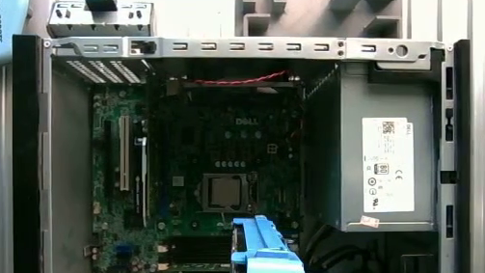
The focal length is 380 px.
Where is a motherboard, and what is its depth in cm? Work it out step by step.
Position in the image: (196, 158)
Opposite edges: (94, 188), (301, 189)
Size in pixels = sqrt((301 - 94)**2 + (189 - 188)**2) = 207 px
Actual size ~ 24.3 cm
Depth = focal length * actual size / size in pixels = 380 * 24.3 / 207 = 44.6 cm
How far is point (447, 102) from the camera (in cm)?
30.4
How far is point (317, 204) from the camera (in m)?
0.398
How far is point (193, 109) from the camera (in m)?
0.446
